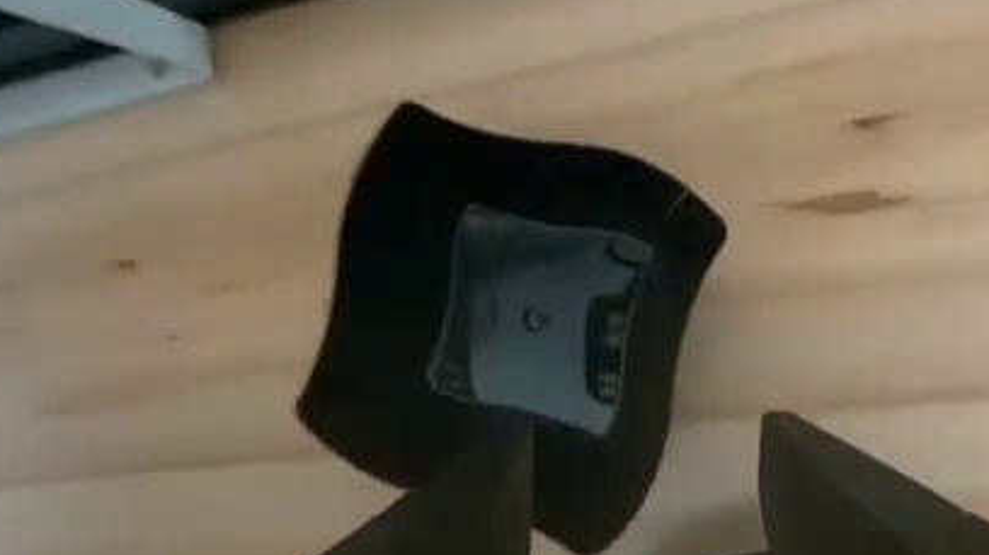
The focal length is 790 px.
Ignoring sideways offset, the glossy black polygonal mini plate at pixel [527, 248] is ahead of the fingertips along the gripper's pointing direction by 10.9 cm.
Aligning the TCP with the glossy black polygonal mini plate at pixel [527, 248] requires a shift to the left.
